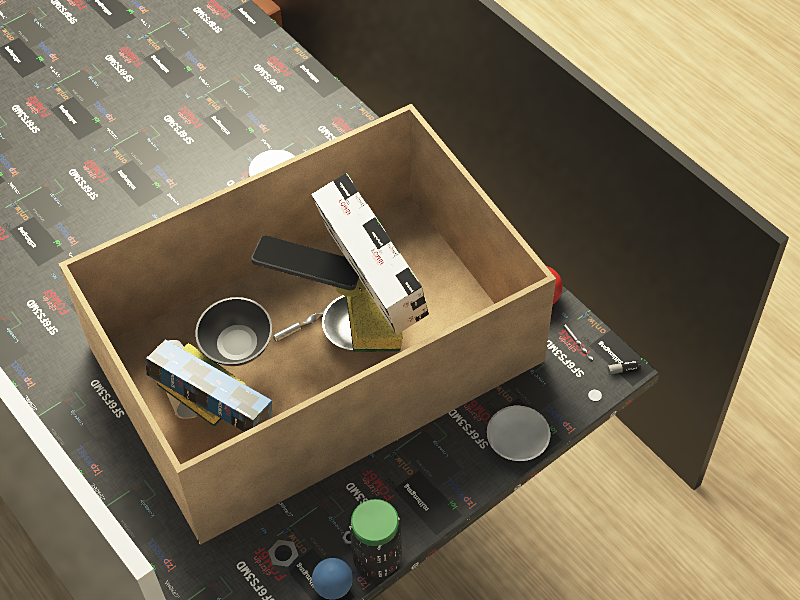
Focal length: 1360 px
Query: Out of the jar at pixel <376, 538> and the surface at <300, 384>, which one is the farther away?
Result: surface at <300, 384>
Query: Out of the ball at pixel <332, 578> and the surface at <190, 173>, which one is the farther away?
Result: surface at <190, 173>
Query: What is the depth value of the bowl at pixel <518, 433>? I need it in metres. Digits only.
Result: 2.05
